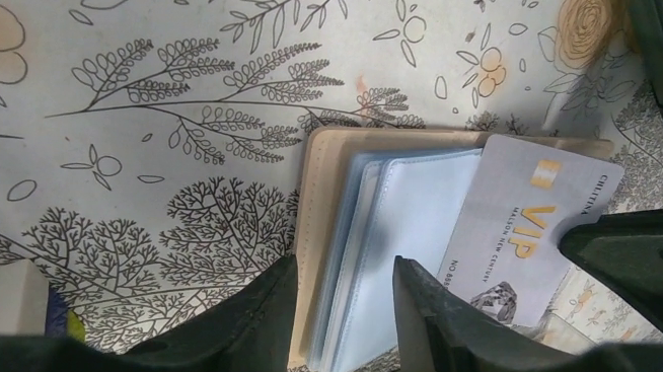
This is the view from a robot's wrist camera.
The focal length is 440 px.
**Question:** If I put my fingers on the right side of the silver VIP card near (521, 224), from the camera's view, are they between the silver VIP card near (521, 224) and the beige card wallet near (378, 210)?
A: yes B: no
**Answer:** B

**Question:** If you ran np.fliplr on the photo, which side would the silver VIP card near (521, 224) appear on, left or right?
A: left B: right
**Answer:** A

